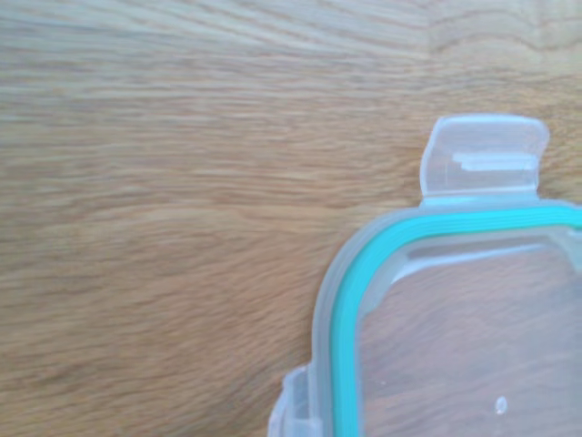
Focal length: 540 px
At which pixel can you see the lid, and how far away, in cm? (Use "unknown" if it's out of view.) (364, 301), 16 cm
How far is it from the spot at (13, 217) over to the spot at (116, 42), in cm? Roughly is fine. 5 cm
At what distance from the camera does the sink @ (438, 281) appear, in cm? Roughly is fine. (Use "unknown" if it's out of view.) unknown
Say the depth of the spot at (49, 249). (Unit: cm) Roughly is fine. 12 cm
